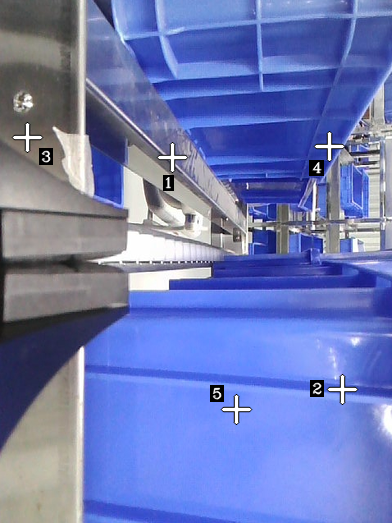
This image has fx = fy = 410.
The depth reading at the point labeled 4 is 44.4 cm.
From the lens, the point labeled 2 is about 16.0 cm away.
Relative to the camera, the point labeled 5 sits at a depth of 18.3 cm.
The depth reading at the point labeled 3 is 18.3 cm.
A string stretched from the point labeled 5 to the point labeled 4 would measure 34.9 cm.
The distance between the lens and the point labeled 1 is 36.7 cm.
